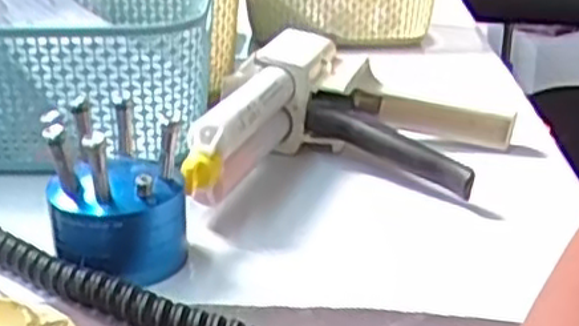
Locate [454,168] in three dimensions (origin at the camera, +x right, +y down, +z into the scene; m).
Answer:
(0.083, 0.003, 0.425)

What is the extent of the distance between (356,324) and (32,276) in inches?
5.36

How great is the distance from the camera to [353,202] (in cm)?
47.5

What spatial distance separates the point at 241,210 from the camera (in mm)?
412

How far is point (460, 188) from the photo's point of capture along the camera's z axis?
1.383ft

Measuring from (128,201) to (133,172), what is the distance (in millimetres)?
22

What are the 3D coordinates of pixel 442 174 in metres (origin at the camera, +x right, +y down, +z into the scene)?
(0.077, 0.006, 0.427)

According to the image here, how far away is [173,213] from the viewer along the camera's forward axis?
0.362 m

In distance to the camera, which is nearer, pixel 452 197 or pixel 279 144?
pixel 452 197

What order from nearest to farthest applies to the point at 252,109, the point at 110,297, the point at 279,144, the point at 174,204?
the point at 110,297, the point at 174,204, the point at 252,109, the point at 279,144

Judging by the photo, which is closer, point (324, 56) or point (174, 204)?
point (174, 204)

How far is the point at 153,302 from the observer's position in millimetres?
322

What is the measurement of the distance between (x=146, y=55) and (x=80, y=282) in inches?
5.44

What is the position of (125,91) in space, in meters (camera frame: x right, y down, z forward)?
(-0.085, -0.037, 0.439)

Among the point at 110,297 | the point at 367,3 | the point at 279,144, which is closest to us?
the point at 110,297

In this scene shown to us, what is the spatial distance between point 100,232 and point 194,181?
5.8 cm

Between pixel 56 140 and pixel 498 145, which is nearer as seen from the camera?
pixel 56 140

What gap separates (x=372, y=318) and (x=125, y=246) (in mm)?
105

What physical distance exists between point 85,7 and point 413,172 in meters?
0.228

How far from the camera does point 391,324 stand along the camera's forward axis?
0.326 meters

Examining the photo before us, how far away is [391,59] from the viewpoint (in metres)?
0.689

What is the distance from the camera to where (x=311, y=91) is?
1.539ft

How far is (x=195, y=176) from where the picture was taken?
1.267ft
